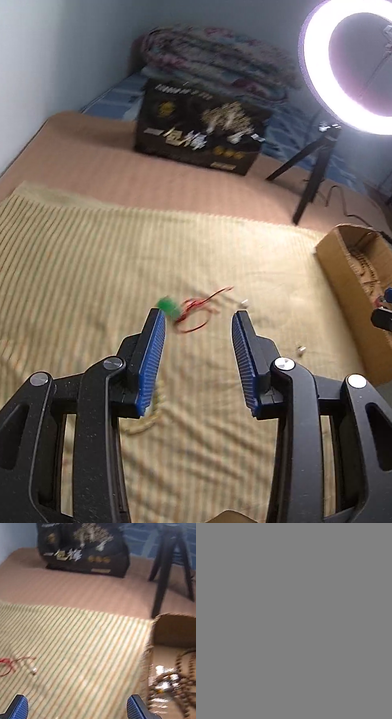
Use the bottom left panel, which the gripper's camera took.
Q: What's the depth of the yellow cloth located at [69, 643] in this frame?
A) 109 millimeters
B) 292 millimeters
C) 178 millimeters
A: B
Q: Does the point at [137, 673] fall at a range of less than 100 millimeters from the camera?
A) Yes
B) No
A: B
Q: distance the yellow cloth located at [69, 643] and the point at [183, 648]
A) 86 millimeters
B) 188 millimeters
A: B
Q: Find the depth of the point at [21, 576].
A) 482 millimeters
B) 829 millimeters
A: A
Q: Is the point at [20, 589] less than 290 millimeters away from where the picture was taken?
A) Yes
B) No
A: B
Q: Camera distance of the point at [183, 648]?
A) 259 millimeters
B) 74 millimeters
C) 139 millimeters
D) 40 millimeters
A: A
Q: How much distance lies between the point at [21, 576] and the point at [20, 589], point to point?
A) 115 millimeters
B) 72 millimeters
C) 45 millimeters
A: B
Q: What distance is there between the point at [109, 629] and the point at [112, 682]?
A) 98 millimeters
B) 45 millimeters
A: A
